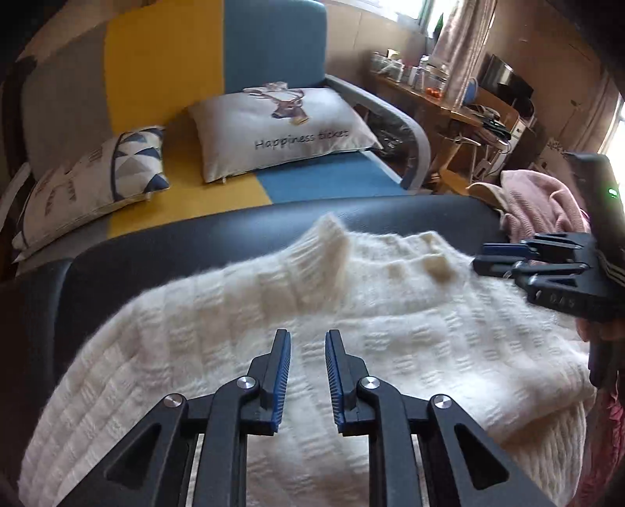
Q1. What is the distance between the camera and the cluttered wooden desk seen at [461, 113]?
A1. 0.793 m

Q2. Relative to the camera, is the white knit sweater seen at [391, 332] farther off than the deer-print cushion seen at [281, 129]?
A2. No

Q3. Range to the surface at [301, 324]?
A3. 0.148 m

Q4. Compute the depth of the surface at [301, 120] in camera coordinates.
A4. 0.550 m

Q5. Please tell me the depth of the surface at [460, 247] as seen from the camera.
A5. 0.233 m

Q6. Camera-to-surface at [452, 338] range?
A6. 0.152 m

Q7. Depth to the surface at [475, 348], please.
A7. 0.149 m

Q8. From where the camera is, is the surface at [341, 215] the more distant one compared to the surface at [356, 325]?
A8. Yes

